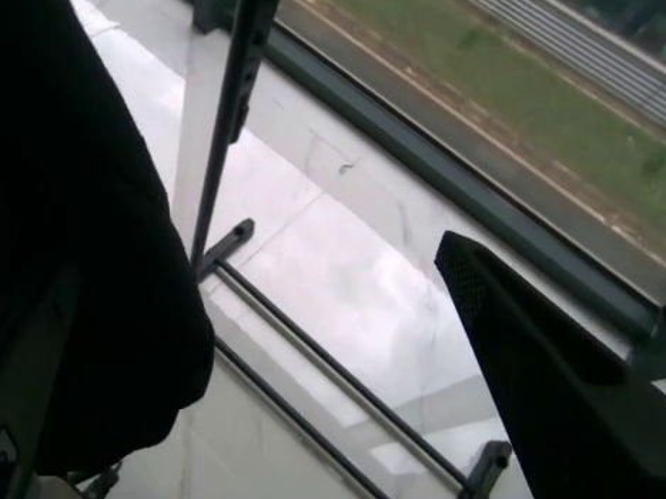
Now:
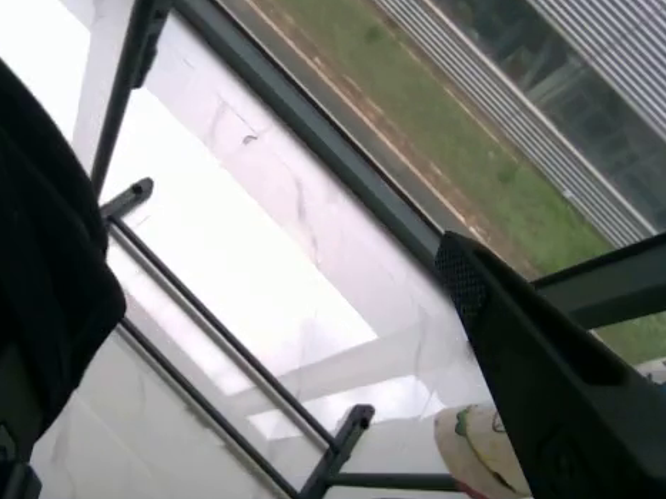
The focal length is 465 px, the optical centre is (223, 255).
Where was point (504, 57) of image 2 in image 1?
[634, 30]
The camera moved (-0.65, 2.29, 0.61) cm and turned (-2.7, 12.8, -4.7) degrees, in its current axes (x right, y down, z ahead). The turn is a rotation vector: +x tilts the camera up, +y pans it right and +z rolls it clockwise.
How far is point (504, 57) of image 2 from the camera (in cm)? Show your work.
Match in image 1: (634, 30)
Lens distortion: too large to triangulate
Estimated depth ≈ 102.5 cm
